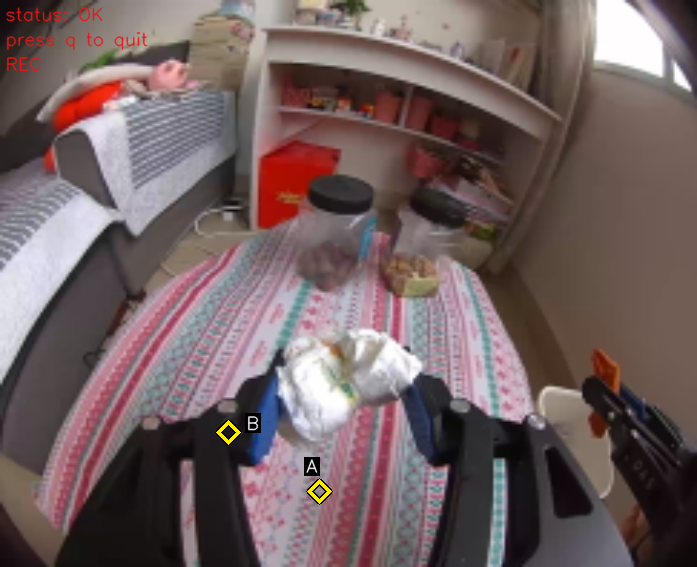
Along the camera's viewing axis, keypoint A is 21.2 centimeters out.
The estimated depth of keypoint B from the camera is 6.3 centimeters.
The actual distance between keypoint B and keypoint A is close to 22.1 centimeters.
